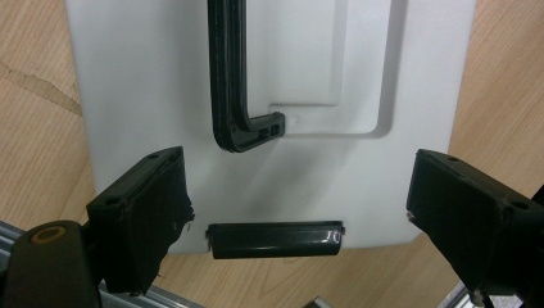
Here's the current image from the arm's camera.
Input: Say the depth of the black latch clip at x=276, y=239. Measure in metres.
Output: Roughly 0.143 metres from the viewpoint.
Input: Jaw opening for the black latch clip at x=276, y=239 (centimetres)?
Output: About 1.8 centimetres.
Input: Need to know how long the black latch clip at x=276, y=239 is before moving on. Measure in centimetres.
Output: About 6.9 centimetres.
